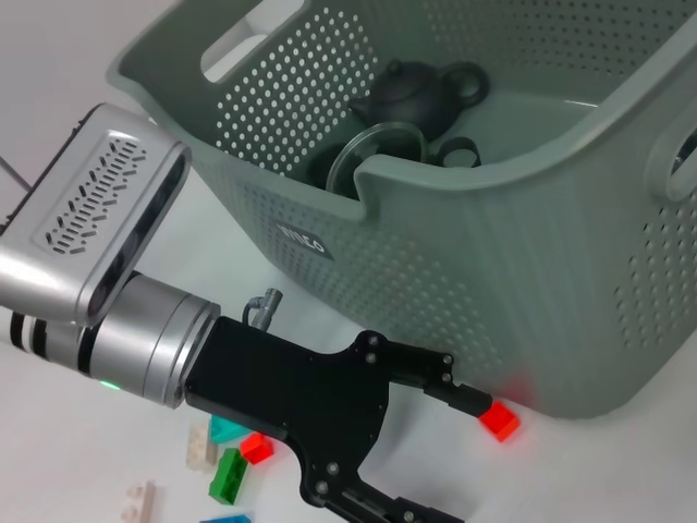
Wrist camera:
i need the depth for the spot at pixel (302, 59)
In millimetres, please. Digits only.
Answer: 551
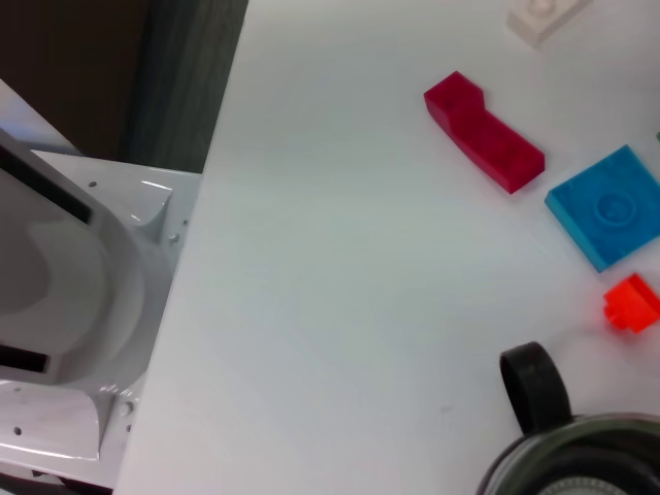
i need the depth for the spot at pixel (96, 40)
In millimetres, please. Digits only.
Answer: 1043
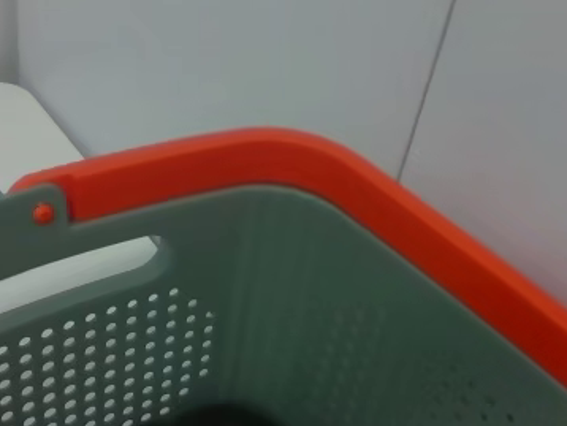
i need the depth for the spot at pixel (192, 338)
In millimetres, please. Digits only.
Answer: 458
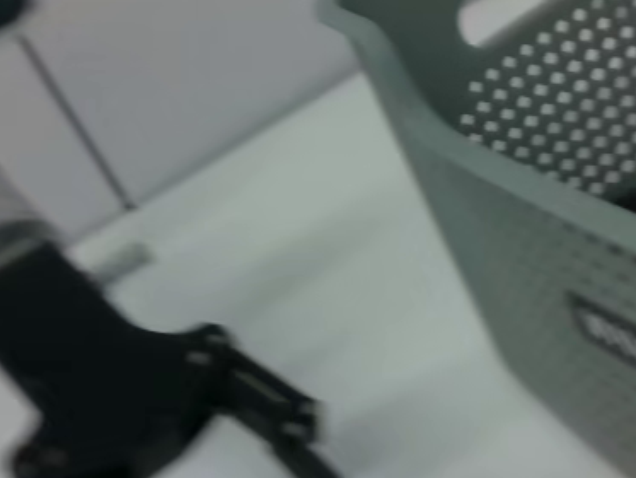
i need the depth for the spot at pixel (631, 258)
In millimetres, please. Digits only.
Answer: 290
